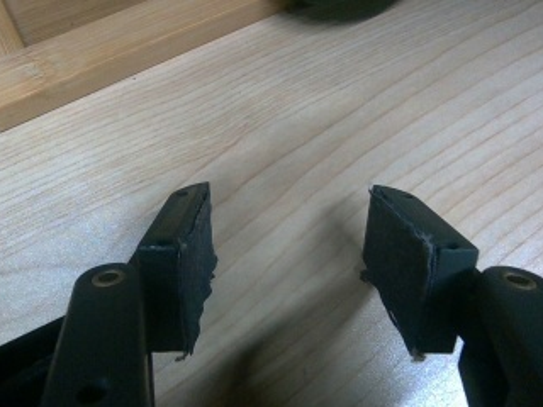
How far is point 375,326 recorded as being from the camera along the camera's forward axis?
0.337 ft

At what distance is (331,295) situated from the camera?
105 mm

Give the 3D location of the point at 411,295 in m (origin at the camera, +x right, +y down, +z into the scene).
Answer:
(0.029, 0.019, 0.077)

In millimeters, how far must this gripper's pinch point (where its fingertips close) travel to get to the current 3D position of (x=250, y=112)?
44

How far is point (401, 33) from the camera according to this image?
148 mm

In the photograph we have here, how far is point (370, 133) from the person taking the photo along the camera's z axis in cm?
12.8

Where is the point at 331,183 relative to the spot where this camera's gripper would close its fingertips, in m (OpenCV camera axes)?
(0.014, -0.014, 0.006)

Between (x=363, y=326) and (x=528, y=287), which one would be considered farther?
(x=363, y=326)

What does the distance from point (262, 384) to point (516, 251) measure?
85mm

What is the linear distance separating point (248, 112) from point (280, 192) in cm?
3.2

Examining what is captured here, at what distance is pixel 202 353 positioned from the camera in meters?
0.10

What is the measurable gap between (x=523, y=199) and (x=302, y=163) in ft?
0.23

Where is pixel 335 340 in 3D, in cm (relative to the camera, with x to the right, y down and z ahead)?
(1.7, 3.7, 10.1)

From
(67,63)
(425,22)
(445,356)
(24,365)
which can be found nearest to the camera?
(24,365)

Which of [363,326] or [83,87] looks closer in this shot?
[363,326]

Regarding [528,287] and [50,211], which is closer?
[528,287]

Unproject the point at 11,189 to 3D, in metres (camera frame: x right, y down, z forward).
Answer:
(-0.083, -0.005, 0.113)

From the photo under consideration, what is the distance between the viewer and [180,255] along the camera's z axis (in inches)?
2.69

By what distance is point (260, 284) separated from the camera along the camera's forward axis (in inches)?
4.16

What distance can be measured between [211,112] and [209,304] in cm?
6.5

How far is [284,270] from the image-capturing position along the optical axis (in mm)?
108

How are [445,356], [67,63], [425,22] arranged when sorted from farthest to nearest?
1. [425,22]
2. [67,63]
3. [445,356]

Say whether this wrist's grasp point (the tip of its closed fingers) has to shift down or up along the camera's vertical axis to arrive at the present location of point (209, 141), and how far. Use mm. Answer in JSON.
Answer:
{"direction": "up", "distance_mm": 28}

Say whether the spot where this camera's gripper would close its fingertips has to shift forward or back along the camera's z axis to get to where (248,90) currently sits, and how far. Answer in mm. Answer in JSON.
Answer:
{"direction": "forward", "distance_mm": 19}

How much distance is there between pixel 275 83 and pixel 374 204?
6.6 centimetres

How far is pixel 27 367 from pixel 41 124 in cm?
9.0

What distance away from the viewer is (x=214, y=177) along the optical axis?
0.388 ft
